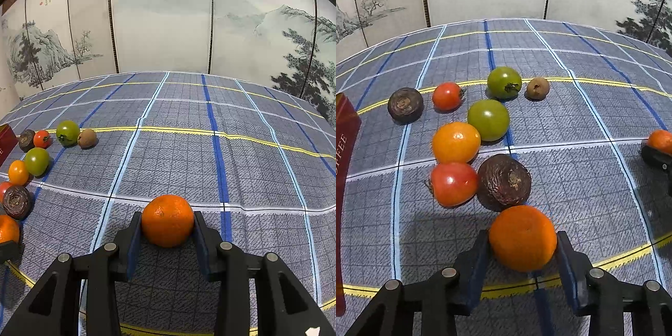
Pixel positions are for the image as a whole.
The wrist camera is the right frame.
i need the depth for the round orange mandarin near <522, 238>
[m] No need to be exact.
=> Roughly 0.10 m.
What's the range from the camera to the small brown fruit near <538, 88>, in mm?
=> Roughly 187 mm.
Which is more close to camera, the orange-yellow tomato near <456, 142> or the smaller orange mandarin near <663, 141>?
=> The orange-yellow tomato.
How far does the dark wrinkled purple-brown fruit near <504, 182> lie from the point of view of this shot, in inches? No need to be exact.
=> Roughly 5 in.
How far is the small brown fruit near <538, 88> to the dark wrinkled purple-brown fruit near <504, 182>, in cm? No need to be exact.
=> Roughly 12 cm.
